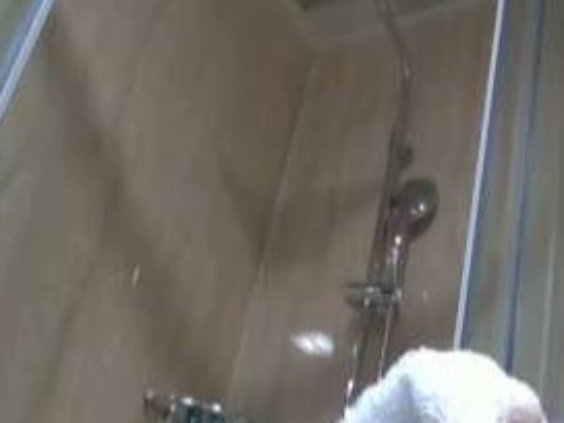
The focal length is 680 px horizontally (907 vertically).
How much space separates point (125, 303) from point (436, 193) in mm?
655

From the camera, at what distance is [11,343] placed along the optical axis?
122.9 centimetres

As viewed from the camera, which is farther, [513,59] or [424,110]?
[424,110]

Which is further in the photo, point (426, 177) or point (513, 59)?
point (426, 177)

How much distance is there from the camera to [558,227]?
39.44 inches

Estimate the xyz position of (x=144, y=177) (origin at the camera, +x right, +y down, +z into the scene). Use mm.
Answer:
(-268, -51, 1462)

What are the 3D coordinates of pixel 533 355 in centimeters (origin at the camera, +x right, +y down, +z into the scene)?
(33.2, 14.3, 84.6)

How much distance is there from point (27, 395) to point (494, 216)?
84.1 cm

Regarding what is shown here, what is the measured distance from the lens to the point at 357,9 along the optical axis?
1762 mm

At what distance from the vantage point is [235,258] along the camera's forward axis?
164.3 cm

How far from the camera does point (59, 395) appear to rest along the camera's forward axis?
50.53 inches

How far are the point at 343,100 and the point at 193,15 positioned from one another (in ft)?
1.331

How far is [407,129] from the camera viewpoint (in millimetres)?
1582

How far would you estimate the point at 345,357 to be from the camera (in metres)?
1.428

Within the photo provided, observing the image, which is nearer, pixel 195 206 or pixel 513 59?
pixel 513 59

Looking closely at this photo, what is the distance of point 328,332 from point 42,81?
655mm

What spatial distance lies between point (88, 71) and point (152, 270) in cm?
31.3

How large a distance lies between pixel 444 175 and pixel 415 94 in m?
0.222

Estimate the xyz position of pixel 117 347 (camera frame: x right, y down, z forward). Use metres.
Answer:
(-0.304, 0.196, 1.378)

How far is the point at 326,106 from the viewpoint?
71.15 inches

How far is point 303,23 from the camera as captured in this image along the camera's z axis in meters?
1.869
